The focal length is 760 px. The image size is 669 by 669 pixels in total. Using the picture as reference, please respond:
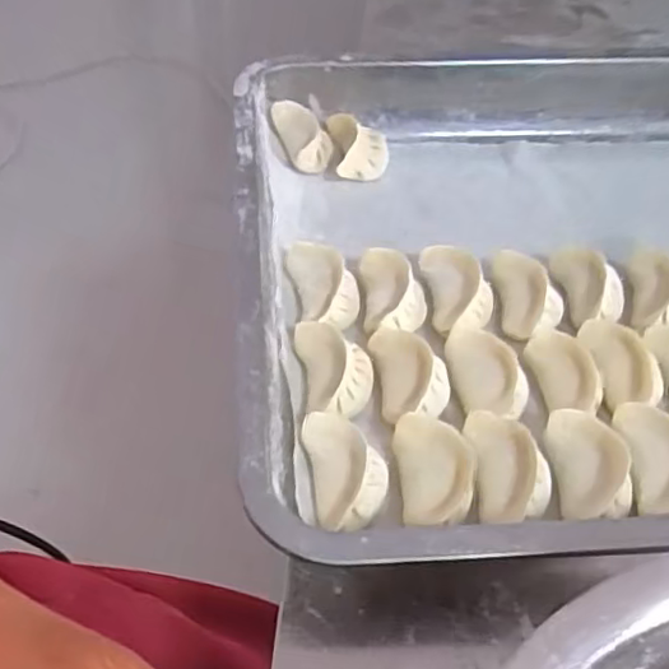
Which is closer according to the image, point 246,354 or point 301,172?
point 246,354

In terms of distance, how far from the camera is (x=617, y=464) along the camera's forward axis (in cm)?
32.1

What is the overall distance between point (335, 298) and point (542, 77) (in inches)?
9.51

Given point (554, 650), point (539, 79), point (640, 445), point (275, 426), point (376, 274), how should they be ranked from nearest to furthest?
point (554, 650)
point (275, 426)
point (640, 445)
point (376, 274)
point (539, 79)

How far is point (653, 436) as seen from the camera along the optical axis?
343mm

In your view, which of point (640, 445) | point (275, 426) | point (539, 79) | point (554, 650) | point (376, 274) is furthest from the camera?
point (539, 79)

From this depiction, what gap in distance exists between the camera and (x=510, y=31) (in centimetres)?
65.6

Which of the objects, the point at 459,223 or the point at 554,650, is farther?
the point at 459,223

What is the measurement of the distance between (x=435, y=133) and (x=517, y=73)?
6.5cm

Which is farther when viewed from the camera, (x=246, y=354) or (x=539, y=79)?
(x=539, y=79)

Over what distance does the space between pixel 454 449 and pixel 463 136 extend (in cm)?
26.7

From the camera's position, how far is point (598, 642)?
0.700ft

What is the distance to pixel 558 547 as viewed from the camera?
273mm

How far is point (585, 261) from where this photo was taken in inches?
16.14

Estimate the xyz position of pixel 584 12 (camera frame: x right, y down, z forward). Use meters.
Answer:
(0.212, -0.275, 0.666)

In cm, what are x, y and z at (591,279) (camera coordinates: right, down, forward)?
(13.4, -2.8, 40.5)

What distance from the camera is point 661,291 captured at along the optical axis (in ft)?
1.319

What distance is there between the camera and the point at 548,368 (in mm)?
365

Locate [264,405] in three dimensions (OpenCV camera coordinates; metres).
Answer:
(-0.029, 0.029, 0.306)

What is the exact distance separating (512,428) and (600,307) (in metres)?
0.096

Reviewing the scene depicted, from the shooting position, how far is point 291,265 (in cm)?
41.5

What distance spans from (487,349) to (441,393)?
0.032 meters

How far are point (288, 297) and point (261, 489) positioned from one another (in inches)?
5.72
